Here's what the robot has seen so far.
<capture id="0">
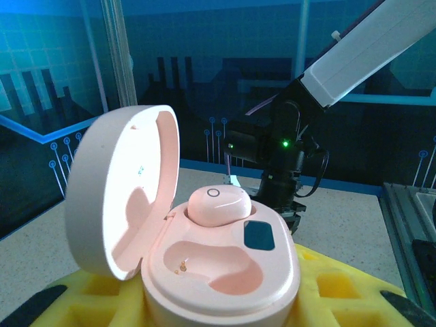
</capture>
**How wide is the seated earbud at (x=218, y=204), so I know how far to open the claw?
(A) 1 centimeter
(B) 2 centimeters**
(B)

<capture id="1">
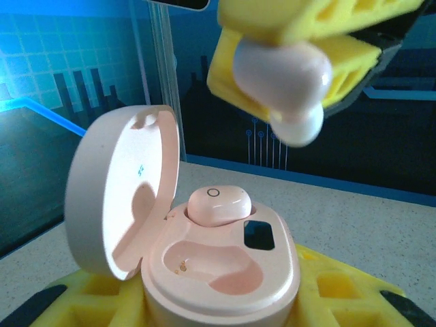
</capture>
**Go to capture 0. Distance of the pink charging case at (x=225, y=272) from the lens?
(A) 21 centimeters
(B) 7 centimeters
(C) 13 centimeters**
(B)

